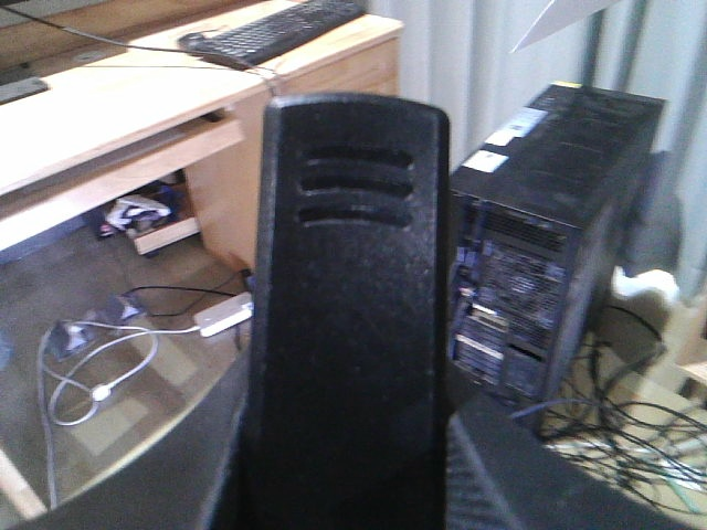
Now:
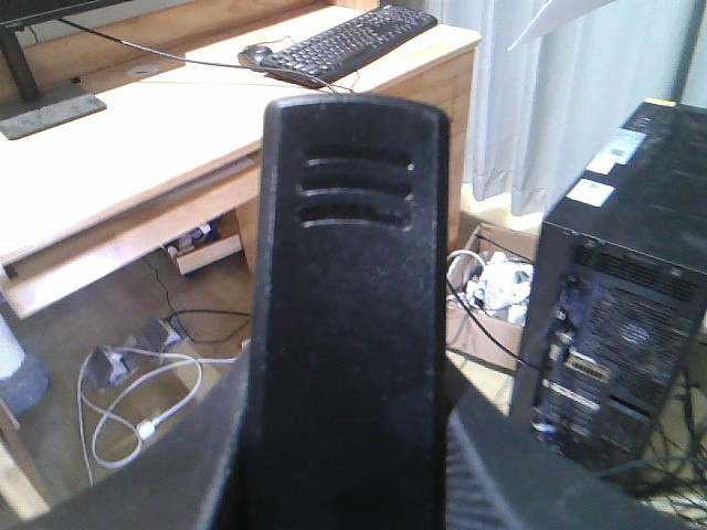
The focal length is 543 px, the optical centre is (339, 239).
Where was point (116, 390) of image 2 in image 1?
[75, 358]
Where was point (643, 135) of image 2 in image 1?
[544, 112]
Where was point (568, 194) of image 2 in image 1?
[464, 163]
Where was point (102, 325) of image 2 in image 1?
[63, 301]
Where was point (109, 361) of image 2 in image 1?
[69, 333]
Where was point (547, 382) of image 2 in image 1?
[459, 336]
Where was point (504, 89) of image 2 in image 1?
[442, 77]
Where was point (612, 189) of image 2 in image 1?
[505, 158]
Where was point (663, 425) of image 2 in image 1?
[572, 378]
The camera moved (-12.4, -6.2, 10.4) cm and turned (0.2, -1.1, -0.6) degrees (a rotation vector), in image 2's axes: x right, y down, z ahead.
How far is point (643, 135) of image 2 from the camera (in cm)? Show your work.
Same point in image 1: (544, 112)
Lens distortion: small
Corrected for the turn = (544, 112) rotated by (-0.2, 1.1, 0.6) degrees = (557, 115)
Disparity in x = 557 - 643 = -86 px
Pixels from centre = 557 - 339 = 218 px
Depth = (focal length * move right - pixels from centre * move ahead) / disparity = (543 * (-12.4) - 218 * 10.4) / (-86) = (-6733.2 - 2267.2) / (-86) = -9000.4 / (-86) = 104.7 cm
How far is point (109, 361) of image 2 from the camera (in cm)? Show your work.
Same point in image 1: (69, 333)
Lens distortion: small
Corrected for the turn = (69, 333) rotated by (-0.2, 1.1, 0.6) degrees = (81, 331)
Disparity in y = 331 - 361 = -30 px
Pixels from centre = 331 - 239 = 92 px
Depth = (focal length * move down - pixels from centre * move ahead) / disparity = (543 * (-6.2) - 92 * 10.4) / (-30) = (-3366.6 - 956.8) / (-30) = -4323.4 / (-30) = 144.1 cm
